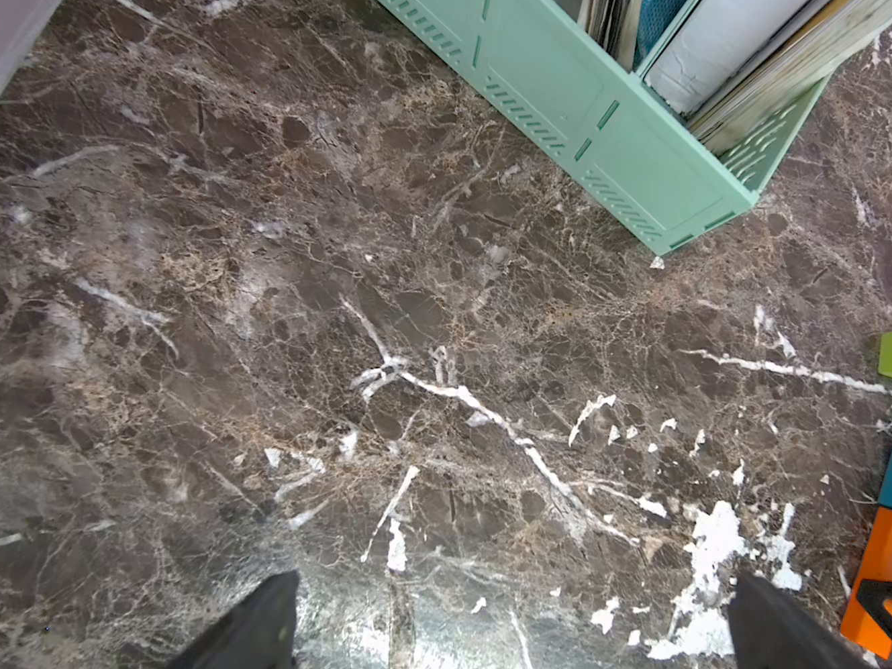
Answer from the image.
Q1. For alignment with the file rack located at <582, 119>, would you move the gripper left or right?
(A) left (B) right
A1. (B) right

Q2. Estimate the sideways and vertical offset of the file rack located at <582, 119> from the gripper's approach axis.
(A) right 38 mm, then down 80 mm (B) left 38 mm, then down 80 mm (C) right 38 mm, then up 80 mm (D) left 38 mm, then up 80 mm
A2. (C) right 38 mm, then up 80 mm

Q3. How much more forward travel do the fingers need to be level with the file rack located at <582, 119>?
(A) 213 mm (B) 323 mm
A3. (A) 213 mm

